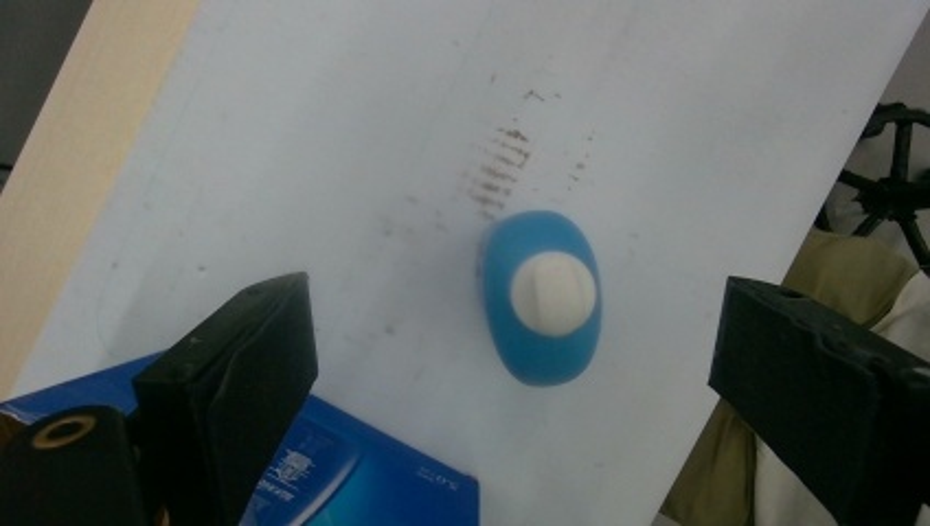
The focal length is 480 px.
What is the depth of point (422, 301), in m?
0.373
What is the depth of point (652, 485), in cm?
37.8
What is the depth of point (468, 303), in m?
0.373
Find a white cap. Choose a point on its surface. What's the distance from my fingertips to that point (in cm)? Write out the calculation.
Where the fingertips would meet: pixel (506, 294), depth: about 11.4 cm
White cap: pixel (553, 290), depth: about 17.6 cm
Forward = object depth - fingertip depth = 17.6 - 11.4 = 6.2 cm
Right of the fingertips: about 2.3 cm
Down from the fingertips: about 0.2 cm
Straight-line distance = sqrt(forward^2 + right^2 + down^2) = sqrt(6.2^2 + 2.3^2 + 0.2^2) = 6.6 cm
